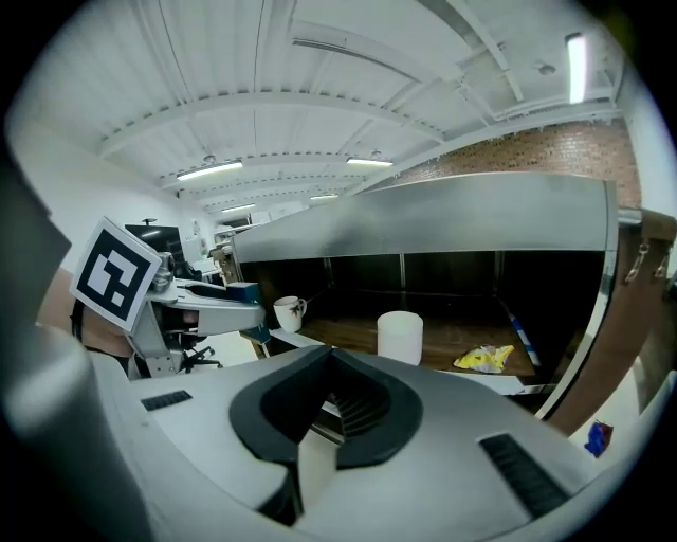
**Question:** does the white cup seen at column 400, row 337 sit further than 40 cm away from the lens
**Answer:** no

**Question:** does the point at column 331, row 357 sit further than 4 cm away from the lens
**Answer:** yes

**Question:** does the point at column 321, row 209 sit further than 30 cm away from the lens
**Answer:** no

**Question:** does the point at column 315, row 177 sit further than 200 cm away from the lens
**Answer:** yes

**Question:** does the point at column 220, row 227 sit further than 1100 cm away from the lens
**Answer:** no

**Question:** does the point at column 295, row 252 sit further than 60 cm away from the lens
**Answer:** no

